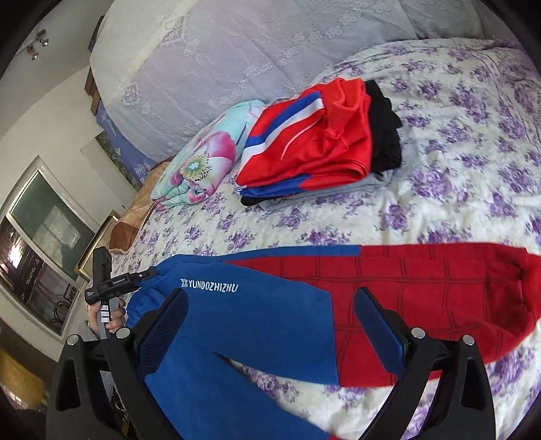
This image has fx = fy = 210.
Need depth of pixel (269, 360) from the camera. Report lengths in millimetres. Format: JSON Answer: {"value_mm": 182}
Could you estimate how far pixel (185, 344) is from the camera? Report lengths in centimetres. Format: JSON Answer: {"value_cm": 23.6}
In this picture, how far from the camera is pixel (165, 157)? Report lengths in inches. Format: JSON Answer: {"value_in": 43.8}
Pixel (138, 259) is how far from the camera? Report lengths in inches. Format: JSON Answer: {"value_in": 22.7}
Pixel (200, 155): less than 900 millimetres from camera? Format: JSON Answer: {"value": true}
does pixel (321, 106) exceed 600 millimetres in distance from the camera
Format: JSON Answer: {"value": false}
